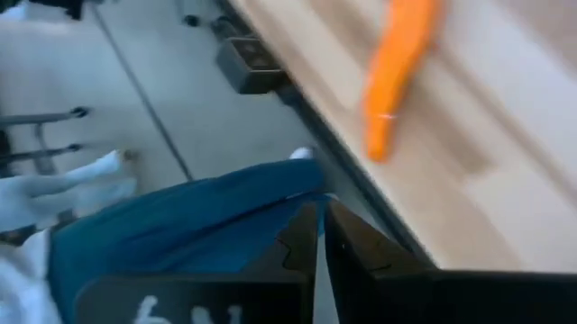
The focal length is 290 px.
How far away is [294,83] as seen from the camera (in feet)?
0.937

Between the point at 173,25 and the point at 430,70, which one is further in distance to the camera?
the point at 173,25

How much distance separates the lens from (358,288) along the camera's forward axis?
0.214 feet

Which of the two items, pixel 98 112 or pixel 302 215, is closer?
pixel 302 215

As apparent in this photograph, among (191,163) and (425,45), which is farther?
(191,163)

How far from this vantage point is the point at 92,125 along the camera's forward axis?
2203 millimetres

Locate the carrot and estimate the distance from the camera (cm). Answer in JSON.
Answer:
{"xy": [402, 73], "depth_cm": 21.1}

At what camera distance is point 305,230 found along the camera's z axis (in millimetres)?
79

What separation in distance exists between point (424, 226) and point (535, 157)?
3.58 inches

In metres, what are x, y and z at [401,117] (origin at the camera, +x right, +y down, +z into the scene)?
(0.088, -0.036, 0.231)

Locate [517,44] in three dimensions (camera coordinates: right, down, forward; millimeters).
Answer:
(140, -74, 179)

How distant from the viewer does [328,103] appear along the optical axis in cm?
26.7

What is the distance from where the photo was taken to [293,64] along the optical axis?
11.02 inches

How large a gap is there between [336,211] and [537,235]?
0.184m

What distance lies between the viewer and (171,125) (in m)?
1.732

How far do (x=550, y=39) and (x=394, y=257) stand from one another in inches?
7.53

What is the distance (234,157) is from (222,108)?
0.802 ft

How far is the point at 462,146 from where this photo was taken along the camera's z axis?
21.0cm
